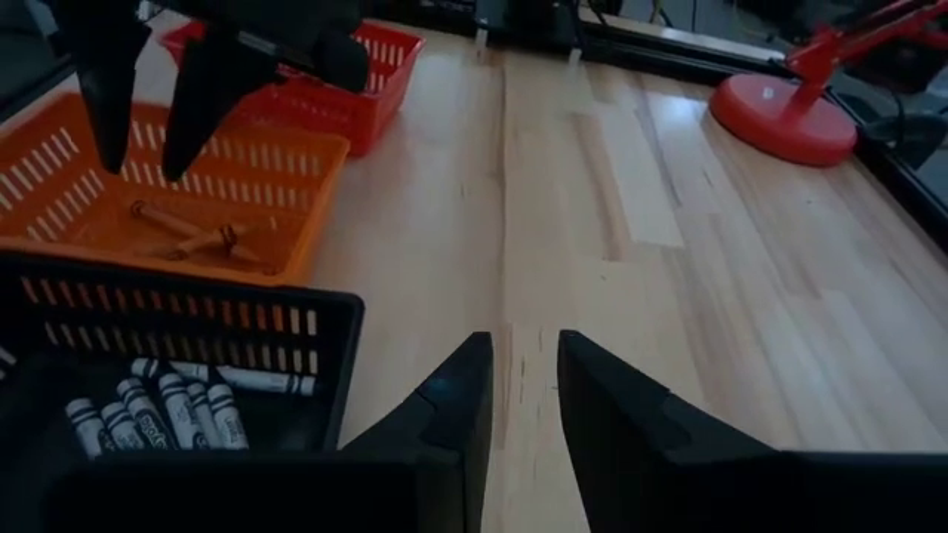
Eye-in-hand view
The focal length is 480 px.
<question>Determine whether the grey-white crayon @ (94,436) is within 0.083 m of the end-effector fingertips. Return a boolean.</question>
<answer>False</answer>
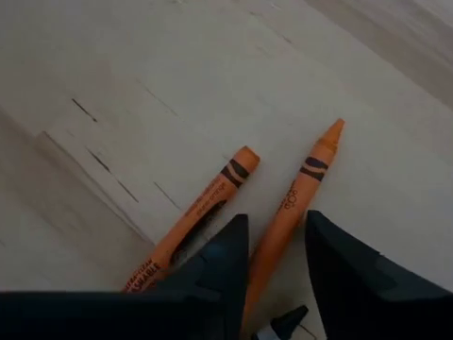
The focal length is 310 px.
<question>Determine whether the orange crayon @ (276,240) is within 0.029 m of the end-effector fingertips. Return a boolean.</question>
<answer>True</answer>
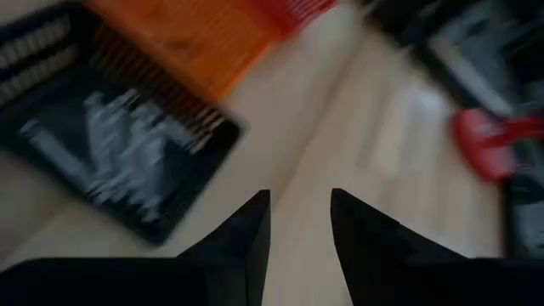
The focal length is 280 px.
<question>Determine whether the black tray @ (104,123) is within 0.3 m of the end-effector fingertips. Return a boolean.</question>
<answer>True</answer>
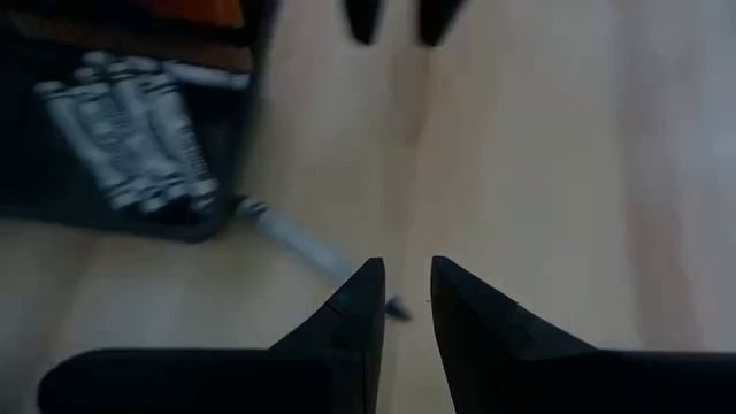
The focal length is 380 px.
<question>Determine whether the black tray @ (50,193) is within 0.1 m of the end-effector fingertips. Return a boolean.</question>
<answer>False</answer>
